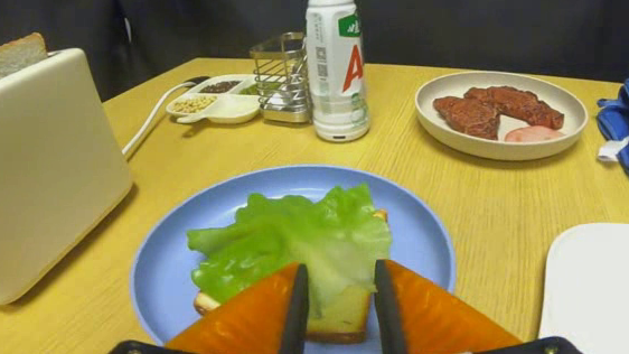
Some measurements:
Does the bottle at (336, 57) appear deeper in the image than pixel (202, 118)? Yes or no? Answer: No.
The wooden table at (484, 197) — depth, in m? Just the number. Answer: 0.290
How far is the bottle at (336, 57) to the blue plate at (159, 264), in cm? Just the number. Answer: 27.5
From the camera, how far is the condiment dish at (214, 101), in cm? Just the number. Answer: 50.7
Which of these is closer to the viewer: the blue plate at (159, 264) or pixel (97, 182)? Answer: blue plate at (159, 264)
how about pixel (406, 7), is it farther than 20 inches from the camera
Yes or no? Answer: Yes.
